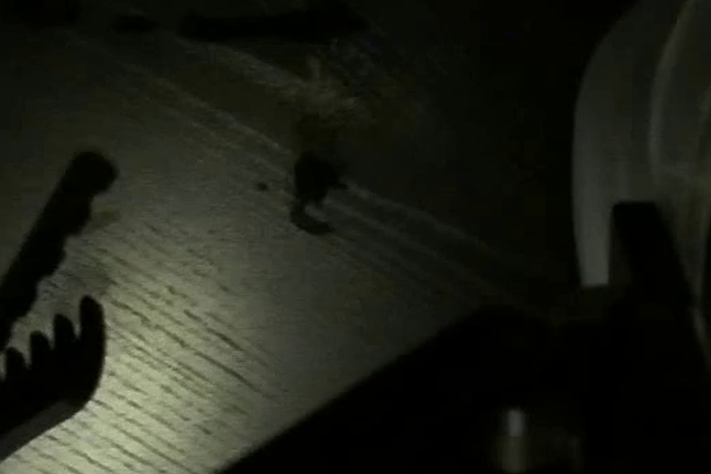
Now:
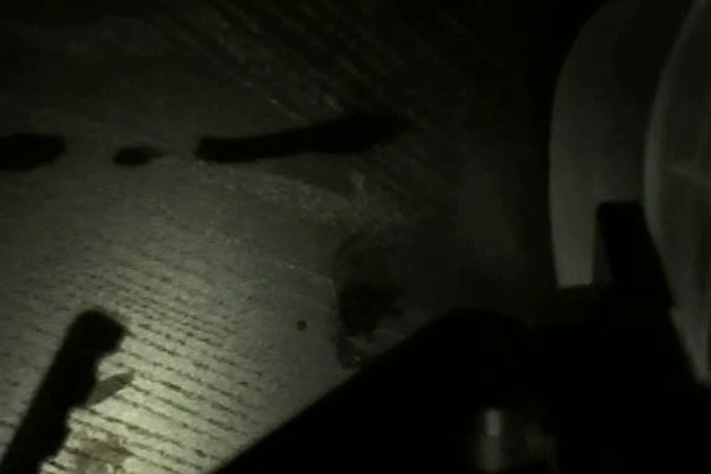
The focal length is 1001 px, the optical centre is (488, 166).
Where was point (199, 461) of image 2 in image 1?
[170, 297]
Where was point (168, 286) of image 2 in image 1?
[153, 138]
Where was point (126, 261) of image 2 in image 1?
[119, 113]
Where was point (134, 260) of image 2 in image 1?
[126, 113]
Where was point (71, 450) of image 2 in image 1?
[65, 272]
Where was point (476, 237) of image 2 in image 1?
[414, 128]
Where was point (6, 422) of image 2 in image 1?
[12, 241]
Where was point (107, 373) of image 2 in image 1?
[99, 208]
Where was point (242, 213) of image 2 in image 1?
[218, 83]
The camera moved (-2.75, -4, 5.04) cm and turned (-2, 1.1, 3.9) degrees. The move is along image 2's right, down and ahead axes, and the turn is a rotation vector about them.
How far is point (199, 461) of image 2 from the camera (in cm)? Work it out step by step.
Same point in image 1: (170, 297)
Lens distortion: small
Corrected for the turn = (170, 297) rotated by (2, -1.1, -3.9) degrees = (159, 284)
Shift in y = 284 - 461 = -177 px
Pixels from centre = 284 - 166 = 118 px
Depth = (focal length · move down - pixels from centre · move ahead) / shift = (1001 · (-4) - 118 · 5.04) / (-177) = (-4004 - 594.72) / (-177) = -4598.72 / (-177) = 26.0 cm
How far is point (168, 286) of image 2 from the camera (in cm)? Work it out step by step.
Same point in image 1: (153, 138)
Lens distortion: small
Corrected for the turn = (153, 138) rotated by (2, -1.1, -3.9) degrees = (129, 126)
Shift in y = 126 - 286 = -160 px
Pixels from centre = 126 - 166 = -40 px
Depth = (focal length · move down - pixels from centre · move ahead) / shift = (1001 · (-4) - (-40) · 5.04) / (-160) = (-4004 - (-201.6)) / (-160) = -3802.4 / (-160) = 23.8 cm
